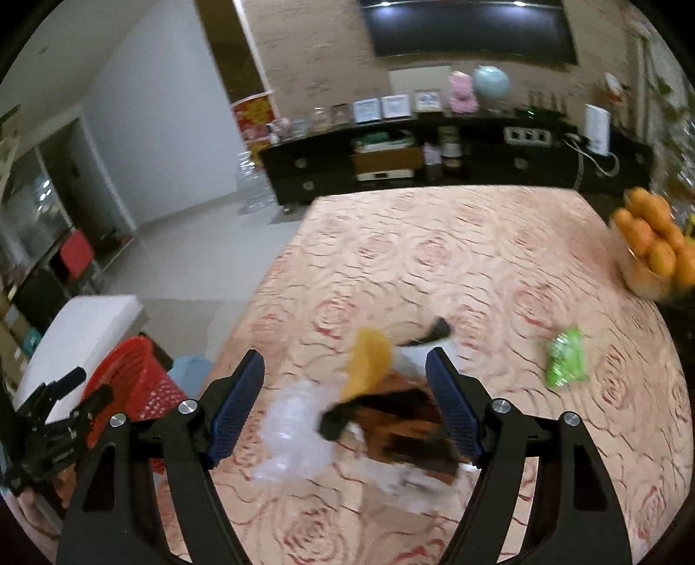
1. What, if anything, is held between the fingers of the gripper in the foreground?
Nothing plainly visible
2. From where the camera is, is the rose-patterned tablecloth located at (434,260) the more distant one compared to point (274,398)? Return a boolean.
true
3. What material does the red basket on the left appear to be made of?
Plastic
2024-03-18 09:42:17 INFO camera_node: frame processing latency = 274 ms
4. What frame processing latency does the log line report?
The log line reports a frame processing latency of 274 ms.
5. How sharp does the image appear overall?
Somewhat soft and blurry
